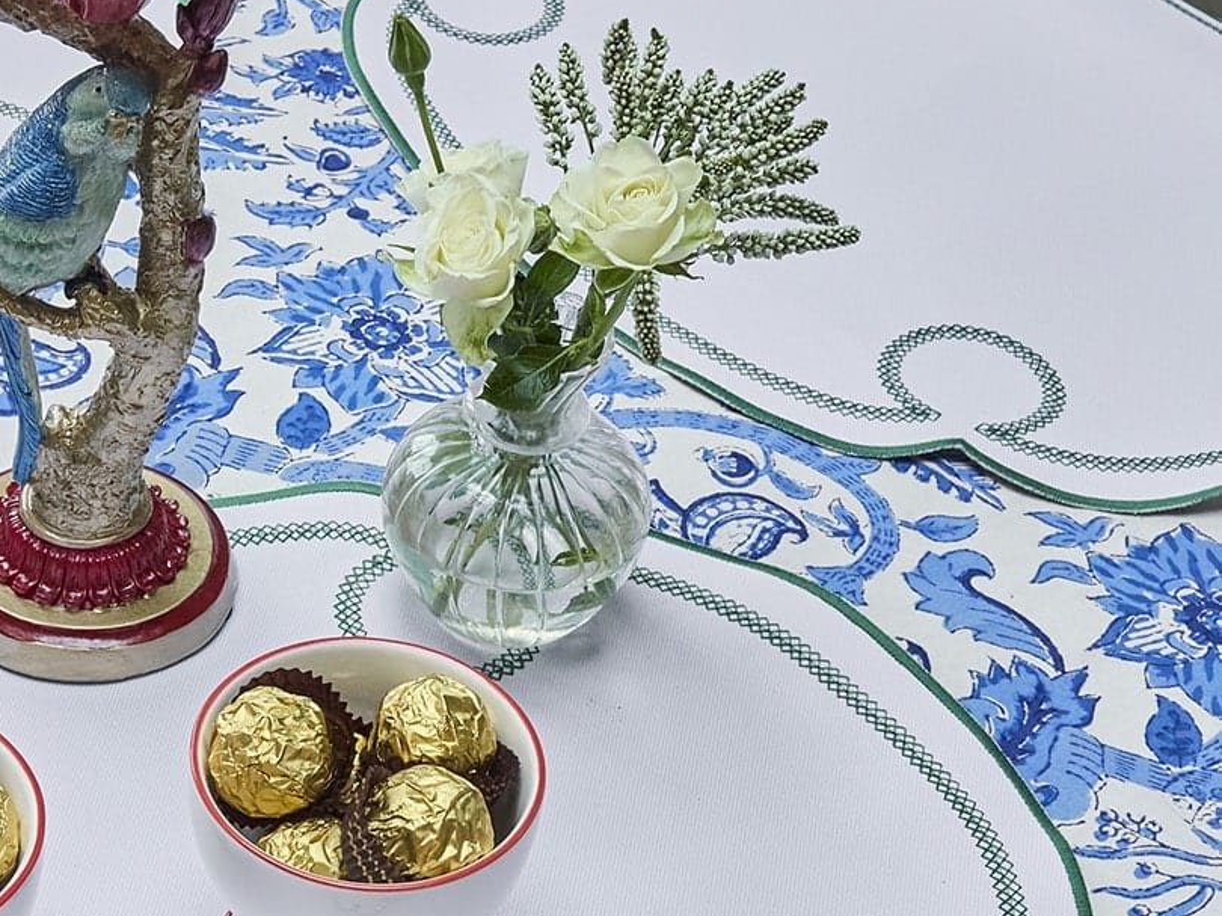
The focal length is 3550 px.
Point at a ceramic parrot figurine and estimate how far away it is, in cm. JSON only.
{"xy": [53, 210], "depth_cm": 89.9}
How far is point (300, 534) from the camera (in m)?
1.036
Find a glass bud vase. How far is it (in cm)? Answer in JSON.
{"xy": [516, 515], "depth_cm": 98.1}
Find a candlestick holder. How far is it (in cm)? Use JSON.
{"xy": [49, 225], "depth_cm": 90.2}
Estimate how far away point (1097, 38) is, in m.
1.325
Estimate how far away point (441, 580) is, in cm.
98.9
